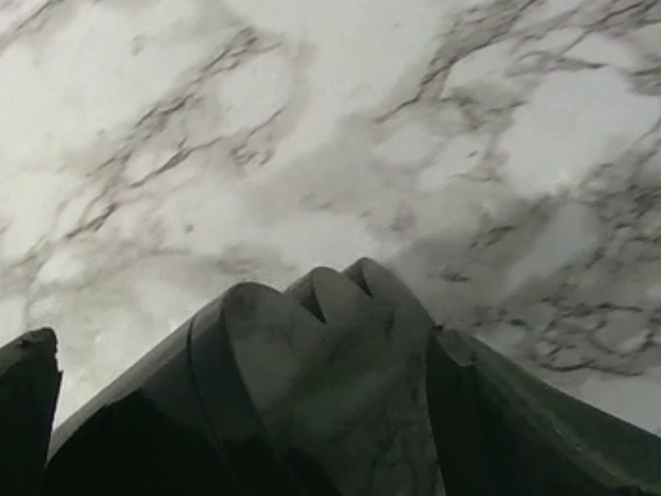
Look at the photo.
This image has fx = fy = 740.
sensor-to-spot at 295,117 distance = 30.3 centimetres
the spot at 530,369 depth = 28.4 centimetres
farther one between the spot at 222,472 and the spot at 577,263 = The spot at 577,263
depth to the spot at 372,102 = 29.5 centimetres
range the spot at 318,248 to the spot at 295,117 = 5.5 centimetres
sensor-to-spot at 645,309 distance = 27.3 centimetres
